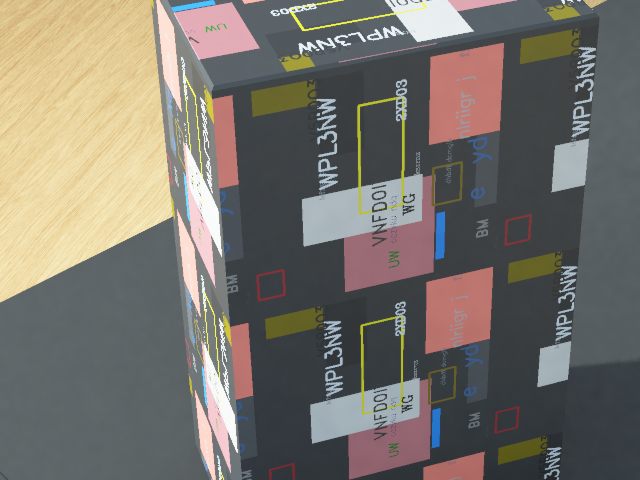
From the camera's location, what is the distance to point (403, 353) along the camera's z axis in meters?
0.403

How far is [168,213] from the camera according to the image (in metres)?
2.823

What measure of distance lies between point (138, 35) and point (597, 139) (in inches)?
110.60

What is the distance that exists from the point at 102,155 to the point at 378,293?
2.631m

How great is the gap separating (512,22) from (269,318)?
0.091m

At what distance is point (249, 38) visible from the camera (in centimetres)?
35.7

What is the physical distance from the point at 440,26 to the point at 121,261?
0.740ft

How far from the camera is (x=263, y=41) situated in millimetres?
356

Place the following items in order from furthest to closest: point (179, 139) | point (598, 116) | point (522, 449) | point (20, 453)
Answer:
1. point (598, 116)
2. point (20, 453)
3. point (522, 449)
4. point (179, 139)

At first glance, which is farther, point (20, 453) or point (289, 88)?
point (20, 453)

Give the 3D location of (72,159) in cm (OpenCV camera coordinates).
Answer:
(-46.4, -15.1, 297.2)

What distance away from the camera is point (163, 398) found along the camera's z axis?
1.631 feet

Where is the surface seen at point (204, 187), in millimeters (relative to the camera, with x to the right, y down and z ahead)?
(-27, -12, 373)

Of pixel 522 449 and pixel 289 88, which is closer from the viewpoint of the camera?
pixel 289 88

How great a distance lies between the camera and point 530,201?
38.7cm

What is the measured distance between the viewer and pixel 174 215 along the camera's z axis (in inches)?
16.76

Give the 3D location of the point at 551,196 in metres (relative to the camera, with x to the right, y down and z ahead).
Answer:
(0.057, -0.011, 0.389)

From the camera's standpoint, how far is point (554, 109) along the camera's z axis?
37.3cm

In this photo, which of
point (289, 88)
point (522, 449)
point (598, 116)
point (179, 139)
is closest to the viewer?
point (289, 88)

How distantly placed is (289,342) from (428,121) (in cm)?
6.6

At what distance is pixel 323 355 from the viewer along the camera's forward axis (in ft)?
1.294

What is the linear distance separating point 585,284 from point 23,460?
196 millimetres
